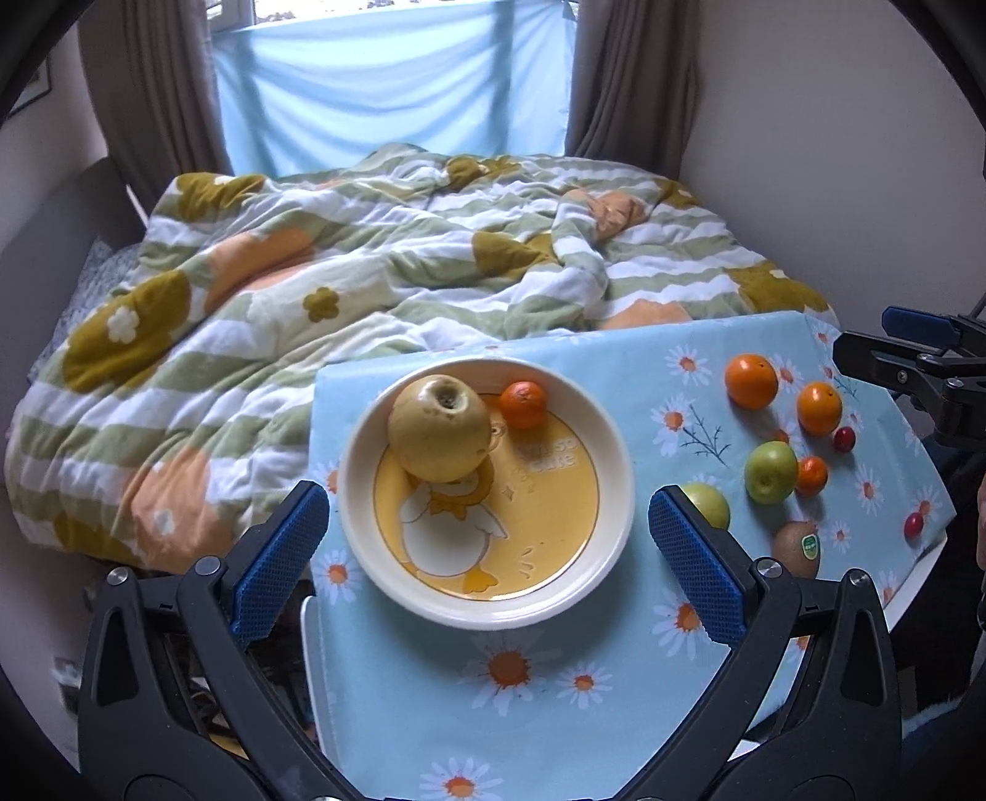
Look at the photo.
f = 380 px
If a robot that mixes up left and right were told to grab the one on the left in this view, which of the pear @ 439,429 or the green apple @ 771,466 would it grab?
the green apple
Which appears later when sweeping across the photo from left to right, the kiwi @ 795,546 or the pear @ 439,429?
the kiwi
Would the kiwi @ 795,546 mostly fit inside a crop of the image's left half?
no
